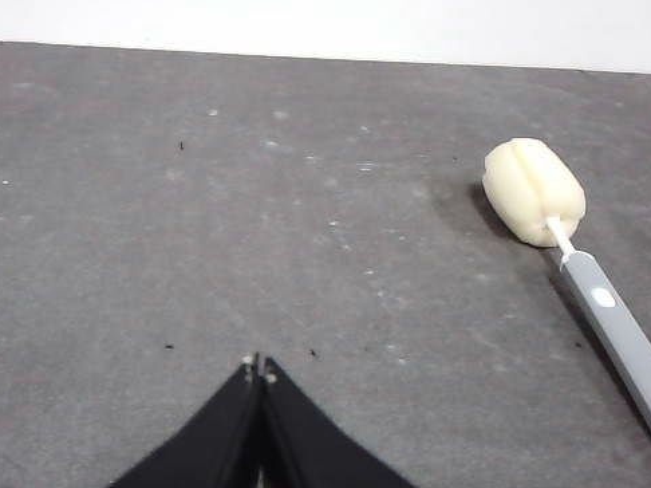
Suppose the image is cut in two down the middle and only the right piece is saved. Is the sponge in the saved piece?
Yes
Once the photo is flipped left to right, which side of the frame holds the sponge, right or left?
Left
